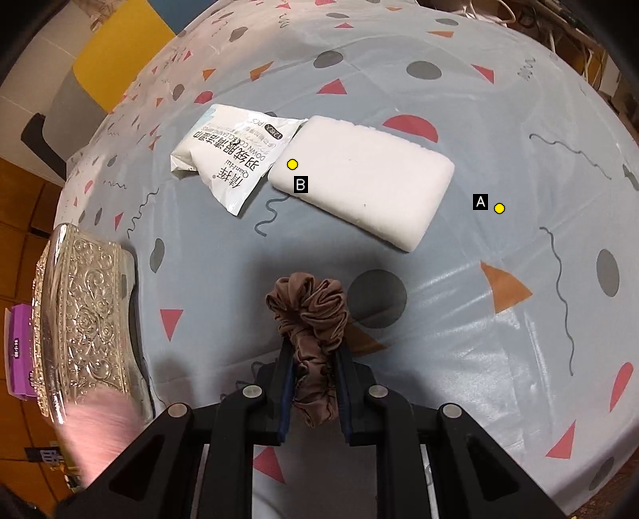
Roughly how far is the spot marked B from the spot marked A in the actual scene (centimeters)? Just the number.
12.6
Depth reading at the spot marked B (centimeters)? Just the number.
13.7
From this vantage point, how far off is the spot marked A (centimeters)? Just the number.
10.6
